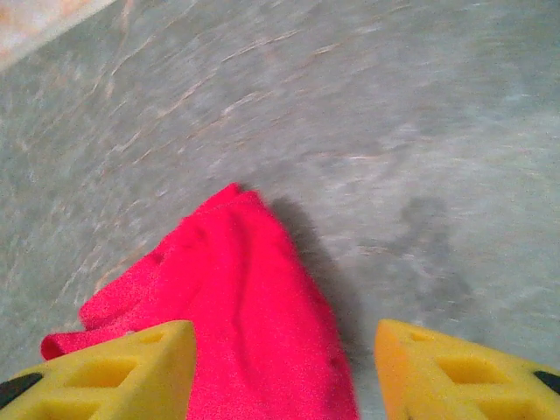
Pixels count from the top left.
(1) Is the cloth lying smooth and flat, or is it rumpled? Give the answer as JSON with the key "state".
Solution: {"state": "rumpled"}
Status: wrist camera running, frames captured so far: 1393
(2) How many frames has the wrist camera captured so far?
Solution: The wrist camera has captured 1393 frames so far.
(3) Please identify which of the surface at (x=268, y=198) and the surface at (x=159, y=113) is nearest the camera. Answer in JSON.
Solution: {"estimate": "surface at (x=268, y=198)"}
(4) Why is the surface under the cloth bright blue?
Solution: It's grey, not bright blue.
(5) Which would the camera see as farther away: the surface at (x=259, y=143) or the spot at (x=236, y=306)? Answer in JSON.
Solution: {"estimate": "surface at (x=259, y=143)"}
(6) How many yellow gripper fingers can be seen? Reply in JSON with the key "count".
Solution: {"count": 2}
